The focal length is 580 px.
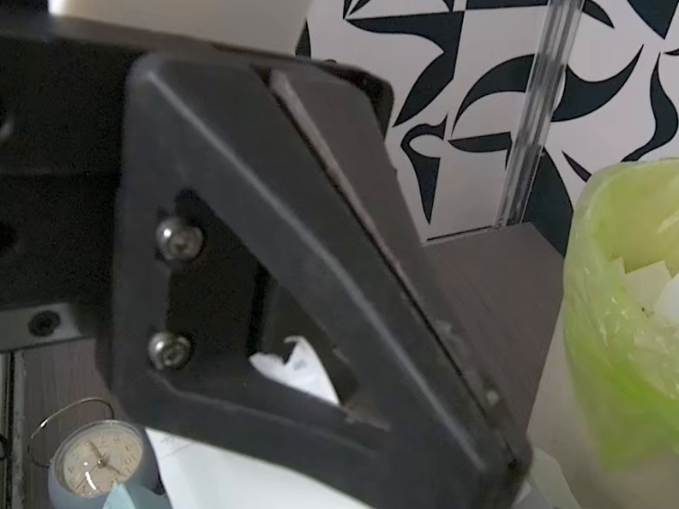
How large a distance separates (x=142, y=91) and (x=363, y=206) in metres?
0.036

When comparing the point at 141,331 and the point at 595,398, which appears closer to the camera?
the point at 141,331

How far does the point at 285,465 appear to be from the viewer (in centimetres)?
8.9

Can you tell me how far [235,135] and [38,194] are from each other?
3.8 cm

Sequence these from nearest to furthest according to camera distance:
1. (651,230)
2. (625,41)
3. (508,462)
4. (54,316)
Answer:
(508,462)
(54,316)
(651,230)
(625,41)

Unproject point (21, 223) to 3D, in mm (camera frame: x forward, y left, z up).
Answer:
(102, 52, 4)

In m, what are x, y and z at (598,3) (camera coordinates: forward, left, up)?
(0.725, -0.336, 0.299)

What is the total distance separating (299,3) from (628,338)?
0.862 ft

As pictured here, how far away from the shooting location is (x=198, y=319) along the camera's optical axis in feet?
0.335

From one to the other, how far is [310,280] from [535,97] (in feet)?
2.668

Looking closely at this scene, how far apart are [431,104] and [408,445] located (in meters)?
0.742

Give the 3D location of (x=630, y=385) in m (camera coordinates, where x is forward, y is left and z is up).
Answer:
(0.297, -0.159, -0.067)

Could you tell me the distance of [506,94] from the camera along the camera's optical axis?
806 mm

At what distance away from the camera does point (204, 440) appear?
0.331 feet

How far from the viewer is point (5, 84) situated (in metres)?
0.087

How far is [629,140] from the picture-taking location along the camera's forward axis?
0.710 m

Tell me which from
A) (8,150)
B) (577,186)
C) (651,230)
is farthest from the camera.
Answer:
(577,186)

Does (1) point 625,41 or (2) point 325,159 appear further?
(1) point 625,41

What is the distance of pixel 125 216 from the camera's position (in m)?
0.098

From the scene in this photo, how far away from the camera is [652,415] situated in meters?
0.284

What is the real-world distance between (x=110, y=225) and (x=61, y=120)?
0.022 m

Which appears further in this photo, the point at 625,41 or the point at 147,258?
the point at 625,41

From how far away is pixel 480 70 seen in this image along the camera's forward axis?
0.770 meters
